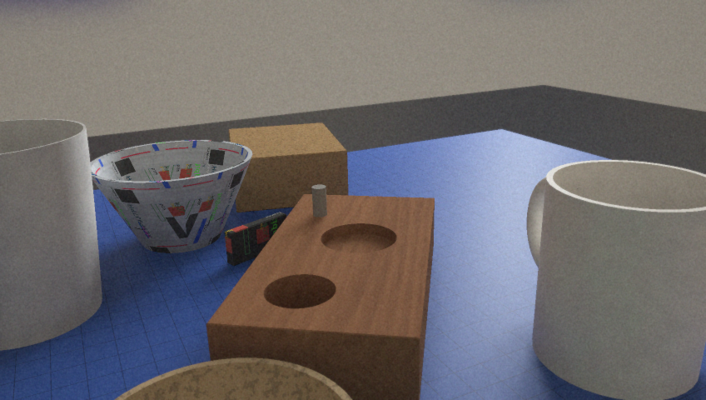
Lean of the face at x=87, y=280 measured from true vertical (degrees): 5 deg
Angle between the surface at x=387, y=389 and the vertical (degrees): 0 deg
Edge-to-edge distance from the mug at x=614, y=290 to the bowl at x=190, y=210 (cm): 20.1 cm
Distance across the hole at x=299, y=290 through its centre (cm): 3.7 cm
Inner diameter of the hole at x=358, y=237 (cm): 4.7 cm
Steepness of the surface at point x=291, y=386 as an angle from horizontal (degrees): 59 deg
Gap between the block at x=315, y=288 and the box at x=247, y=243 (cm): 1.2 cm
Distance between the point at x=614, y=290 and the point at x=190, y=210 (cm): 28.0 cm
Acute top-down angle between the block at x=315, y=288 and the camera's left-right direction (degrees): 81 deg
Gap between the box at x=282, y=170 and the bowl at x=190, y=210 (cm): 0.9 cm
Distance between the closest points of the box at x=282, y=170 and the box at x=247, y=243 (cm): 7.6 cm
